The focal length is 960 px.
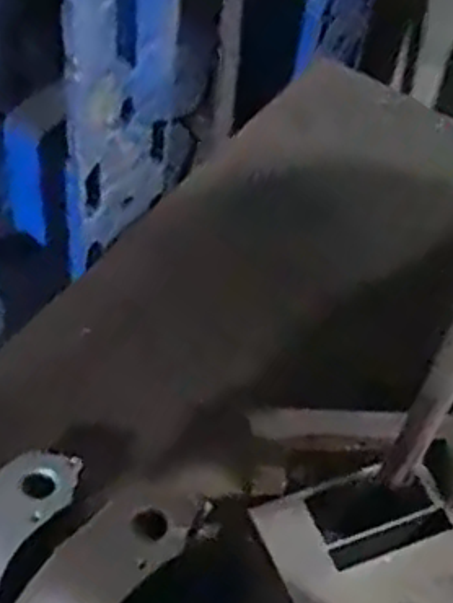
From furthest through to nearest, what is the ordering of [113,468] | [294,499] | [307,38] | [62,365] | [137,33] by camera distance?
[307,38], [137,33], [62,365], [113,468], [294,499]

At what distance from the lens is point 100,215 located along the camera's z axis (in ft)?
3.512

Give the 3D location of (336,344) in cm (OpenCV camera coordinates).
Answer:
(9.5, 3.8, 83.4)

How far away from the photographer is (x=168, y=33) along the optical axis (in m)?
0.992

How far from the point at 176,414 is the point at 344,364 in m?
0.152

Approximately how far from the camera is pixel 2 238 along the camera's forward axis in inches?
45.02

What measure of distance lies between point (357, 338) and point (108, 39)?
1.178 ft

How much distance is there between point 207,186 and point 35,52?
0.914 ft

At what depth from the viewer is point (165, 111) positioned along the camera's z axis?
106.9 centimetres

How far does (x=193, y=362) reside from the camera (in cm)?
82.4

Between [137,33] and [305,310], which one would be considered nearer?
[305,310]

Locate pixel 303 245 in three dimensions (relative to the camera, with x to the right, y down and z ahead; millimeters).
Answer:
(68, -48, 858)

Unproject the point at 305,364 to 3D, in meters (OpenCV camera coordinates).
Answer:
(0.068, 0.055, 0.830)

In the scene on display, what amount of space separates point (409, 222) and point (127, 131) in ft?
1.098

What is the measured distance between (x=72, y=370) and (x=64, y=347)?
20mm

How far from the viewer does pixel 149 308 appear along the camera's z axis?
2.719ft

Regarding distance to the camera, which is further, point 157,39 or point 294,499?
point 157,39

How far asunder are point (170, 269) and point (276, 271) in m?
0.093

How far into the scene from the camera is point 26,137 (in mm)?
1075

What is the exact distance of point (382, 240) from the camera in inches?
33.52

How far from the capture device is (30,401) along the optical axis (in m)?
0.774

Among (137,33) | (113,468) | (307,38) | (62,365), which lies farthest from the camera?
(307,38)

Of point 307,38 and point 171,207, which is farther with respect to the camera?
point 307,38
